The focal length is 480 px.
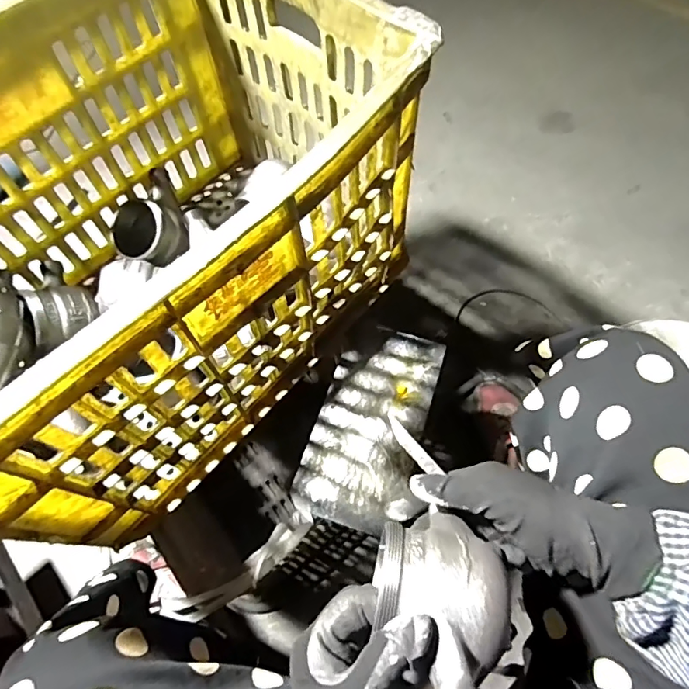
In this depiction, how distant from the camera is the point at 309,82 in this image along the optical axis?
0.532 meters

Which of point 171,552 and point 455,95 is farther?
point 455,95

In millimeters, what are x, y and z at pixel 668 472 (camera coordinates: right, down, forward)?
(235, 93, 351)

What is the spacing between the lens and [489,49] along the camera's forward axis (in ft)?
4.578

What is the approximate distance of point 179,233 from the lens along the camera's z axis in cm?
61.4

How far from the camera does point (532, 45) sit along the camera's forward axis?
1307 millimetres

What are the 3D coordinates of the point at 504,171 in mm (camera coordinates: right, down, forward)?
(398, -431, 1201)

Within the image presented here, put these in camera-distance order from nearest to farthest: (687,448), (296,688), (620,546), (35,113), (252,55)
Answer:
(296,688), (620,546), (687,448), (35,113), (252,55)

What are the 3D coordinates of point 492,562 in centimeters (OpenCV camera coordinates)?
(9.1, 13.4, 29.8)

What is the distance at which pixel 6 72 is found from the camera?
1.496 ft

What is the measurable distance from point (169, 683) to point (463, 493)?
240 mm

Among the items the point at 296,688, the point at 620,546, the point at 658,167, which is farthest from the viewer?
the point at 658,167

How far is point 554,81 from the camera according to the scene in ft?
4.019

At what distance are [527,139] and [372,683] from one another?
123.8cm

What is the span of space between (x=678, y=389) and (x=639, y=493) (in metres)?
0.087

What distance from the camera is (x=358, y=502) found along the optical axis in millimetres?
518

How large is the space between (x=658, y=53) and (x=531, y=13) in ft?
1.399

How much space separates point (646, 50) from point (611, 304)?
26.97 inches

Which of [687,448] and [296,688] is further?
[687,448]

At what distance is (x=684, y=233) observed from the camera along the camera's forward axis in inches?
39.01

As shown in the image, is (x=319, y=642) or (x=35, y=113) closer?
(x=319, y=642)

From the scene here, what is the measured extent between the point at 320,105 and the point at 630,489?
482 mm

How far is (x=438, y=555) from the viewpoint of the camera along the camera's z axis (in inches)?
11.69
